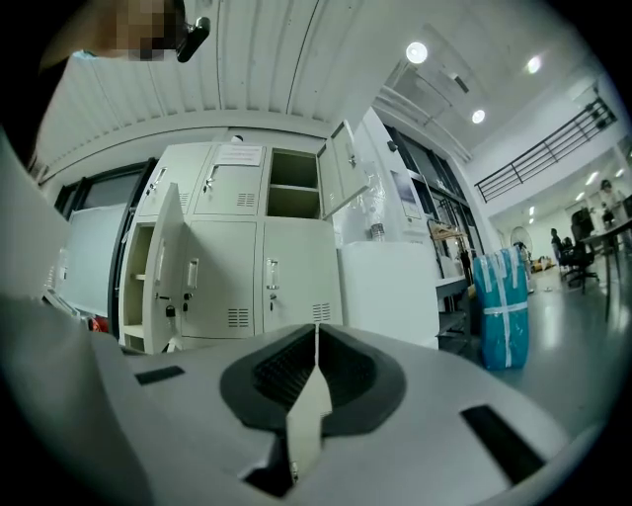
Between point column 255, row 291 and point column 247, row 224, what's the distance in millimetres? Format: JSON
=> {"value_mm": 249}
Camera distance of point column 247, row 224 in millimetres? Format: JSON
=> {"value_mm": 536}
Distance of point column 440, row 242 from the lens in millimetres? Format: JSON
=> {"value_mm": 2099}
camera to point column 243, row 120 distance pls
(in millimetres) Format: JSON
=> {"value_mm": 1162}
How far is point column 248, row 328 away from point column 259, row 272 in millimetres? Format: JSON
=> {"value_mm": 196}
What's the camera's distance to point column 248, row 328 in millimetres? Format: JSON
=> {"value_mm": 437}
